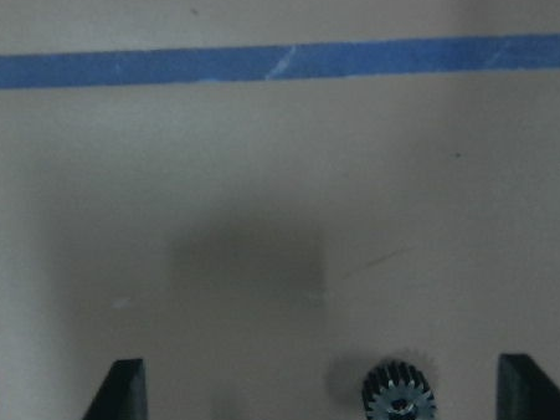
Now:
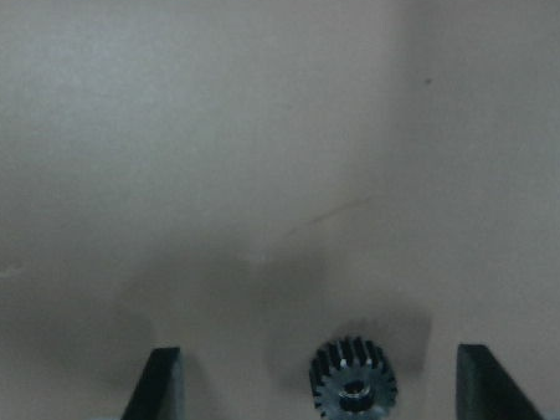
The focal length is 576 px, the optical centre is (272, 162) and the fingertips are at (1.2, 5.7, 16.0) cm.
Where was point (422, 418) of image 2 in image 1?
out of view
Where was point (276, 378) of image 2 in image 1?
[333, 396]
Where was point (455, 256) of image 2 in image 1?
[484, 296]
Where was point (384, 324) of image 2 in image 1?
[424, 353]
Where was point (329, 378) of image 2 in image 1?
[379, 396]
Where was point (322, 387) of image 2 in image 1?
[373, 403]
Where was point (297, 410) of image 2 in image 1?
out of view
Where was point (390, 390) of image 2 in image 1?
[430, 407]
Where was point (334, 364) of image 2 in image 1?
[383, 384]
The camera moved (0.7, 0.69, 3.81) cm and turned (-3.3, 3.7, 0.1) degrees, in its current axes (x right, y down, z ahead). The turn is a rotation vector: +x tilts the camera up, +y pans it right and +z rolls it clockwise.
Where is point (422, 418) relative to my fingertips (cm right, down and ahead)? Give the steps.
In image 1: out of view, so can't triangulate
Depth by eye: about 16.2 cm
Right of the camera = (x - centre x) * depth / focal length = (422 - 272) * 16.2 / 576 = 4.2 cm
Down from the camera = (y - centre y) * depth / focal length = (418 - 162) * 16.2 / 576 = 7.2 cm
Offset = (right, down, depth) - fingertips = (4.2, 7.2, 16.2) - (1.2, 5.7, 16.0) = (3.0, 1.5, 0.2) cm
Between the fingers? maybe
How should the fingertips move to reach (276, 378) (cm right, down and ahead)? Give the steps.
In image 1: (333, 396)
Lens distortion: small
With the camera's turn undone = (333, 396) rotated by (3.3, -3.7, -0.1) degrees = (295, 357)
Parallax in y = 357 - 378 = -21 px
Pixels from centre = 357 - 162 = 195 px
Depth = (focal length * move down - pixels from centre * move ahead) / parallax = (576 * 0.69 - 195 * 3.81) / (-21) = (397.44 - 742.95) / (-21) = -345.51 / (-21) = 16.5 cm
Right of the camera = (x - centre x) * depth / focal length = (276 - 272) * 16.5 / 576 = 0.1 cm
Down from the camera = (y - centre y) * depth / focal length = (378 - 162) * 16.5 / 576 = 6.2 cm
Offset = (right, down, depth) - fingertips = (0.1, 6.2, 16.5) - (1.2, 5.7, 16.0) = (-1.1, 0.5, 0.5) cm
Between the fingers? yes
